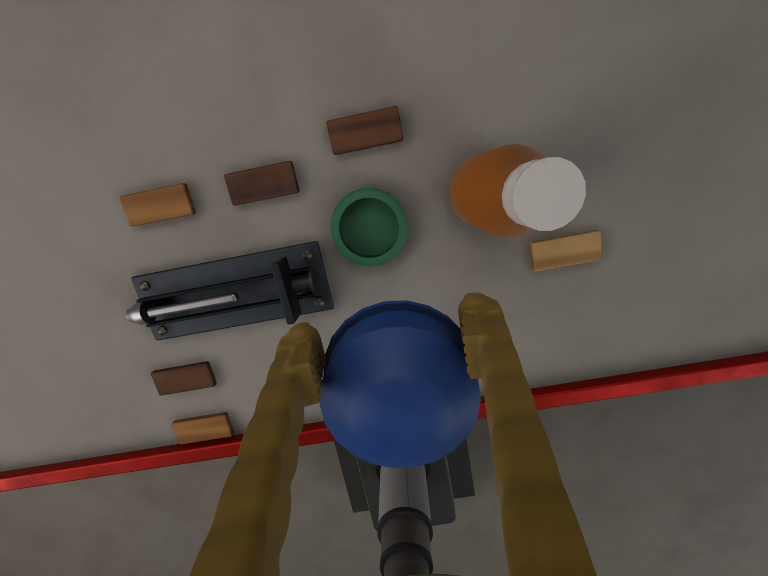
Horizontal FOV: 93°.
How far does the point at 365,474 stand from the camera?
4.353ft

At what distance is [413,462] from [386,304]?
0.070 metres

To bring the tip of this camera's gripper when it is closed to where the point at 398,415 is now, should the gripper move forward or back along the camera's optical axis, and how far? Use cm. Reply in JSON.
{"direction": "back", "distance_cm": 2.9}

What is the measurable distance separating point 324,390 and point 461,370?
0.058 m

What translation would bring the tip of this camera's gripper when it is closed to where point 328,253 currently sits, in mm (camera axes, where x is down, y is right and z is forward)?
(-75, -88, 382)

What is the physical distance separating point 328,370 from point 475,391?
0.063 meters

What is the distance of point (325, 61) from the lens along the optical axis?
48.2 cm

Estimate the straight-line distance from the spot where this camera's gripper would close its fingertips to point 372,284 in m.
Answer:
0.396

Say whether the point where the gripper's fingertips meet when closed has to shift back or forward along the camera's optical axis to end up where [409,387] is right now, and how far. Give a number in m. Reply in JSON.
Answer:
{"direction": "back", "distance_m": 0.033}

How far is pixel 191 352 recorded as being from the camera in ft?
1.984

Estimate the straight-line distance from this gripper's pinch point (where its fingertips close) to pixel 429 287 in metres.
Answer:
0.400

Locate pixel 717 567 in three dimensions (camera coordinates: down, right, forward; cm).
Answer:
(133.8, 159.6, 173.1)

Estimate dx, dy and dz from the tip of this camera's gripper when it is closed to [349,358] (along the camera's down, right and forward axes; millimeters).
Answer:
(7, -17, -24)

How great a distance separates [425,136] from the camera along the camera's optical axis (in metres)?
0.505

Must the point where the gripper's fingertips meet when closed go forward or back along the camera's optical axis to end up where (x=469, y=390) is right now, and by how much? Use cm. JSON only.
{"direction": "back", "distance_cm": 2.2}

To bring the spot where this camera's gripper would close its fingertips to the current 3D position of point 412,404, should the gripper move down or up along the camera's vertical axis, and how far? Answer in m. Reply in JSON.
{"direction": "down", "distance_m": 0.024}

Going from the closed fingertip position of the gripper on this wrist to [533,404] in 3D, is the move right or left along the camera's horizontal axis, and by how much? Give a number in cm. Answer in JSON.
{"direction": "right", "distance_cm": 3.4}

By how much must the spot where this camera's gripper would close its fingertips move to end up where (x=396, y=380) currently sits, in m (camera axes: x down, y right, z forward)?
(0.014, 0.002, -0.033)

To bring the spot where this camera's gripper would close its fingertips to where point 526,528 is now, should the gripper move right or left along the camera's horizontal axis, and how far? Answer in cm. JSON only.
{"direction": "right", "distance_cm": 2.0}

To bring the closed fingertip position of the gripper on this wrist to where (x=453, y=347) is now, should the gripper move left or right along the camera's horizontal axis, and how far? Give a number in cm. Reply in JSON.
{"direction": "right", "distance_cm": 2.5}
